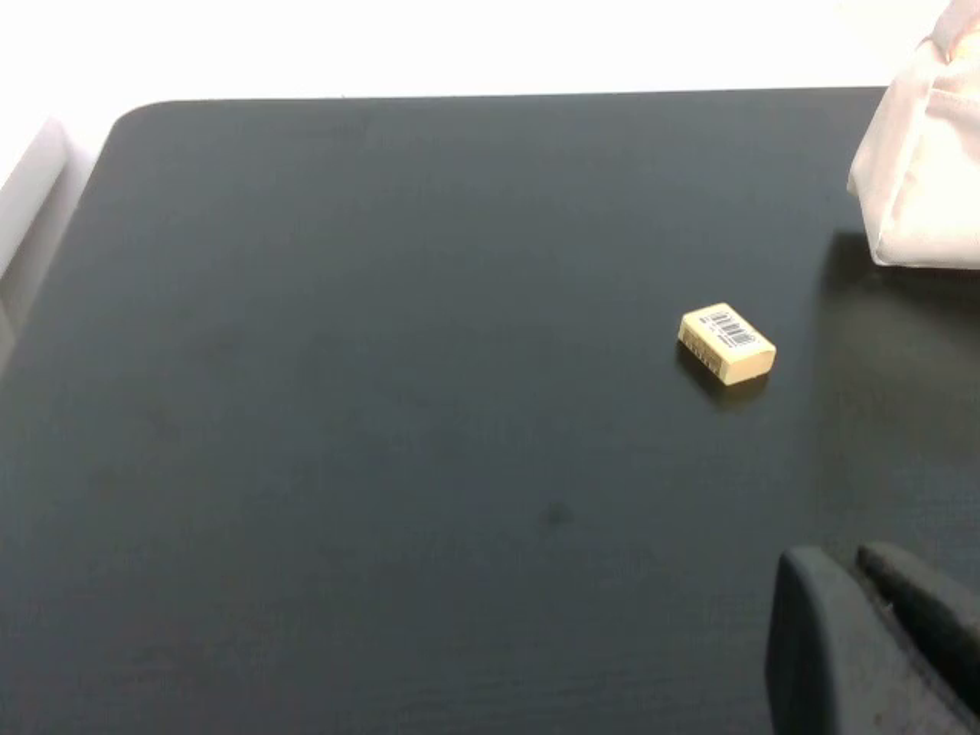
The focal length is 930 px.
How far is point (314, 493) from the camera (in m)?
0.310
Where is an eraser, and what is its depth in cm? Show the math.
Position in the image: (723, 340)
Endpoints: (692, 311), (760, 374)
Size in pixels = √((760 - 692)² + (374 - 311)²) = 93 px
True size ≈ 3.8 cm
Depth = focal length × true size / size in pixels = 930 × 3.8 / 93 = 38.0 cm
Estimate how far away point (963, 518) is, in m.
0.319
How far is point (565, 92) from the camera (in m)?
0.572
